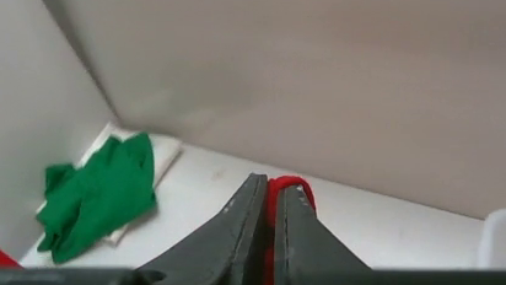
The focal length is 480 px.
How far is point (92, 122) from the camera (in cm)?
104.5
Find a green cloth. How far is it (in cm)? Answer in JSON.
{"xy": [97, 197], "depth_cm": 88.4}
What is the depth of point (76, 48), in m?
0.937
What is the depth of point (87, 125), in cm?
103.6
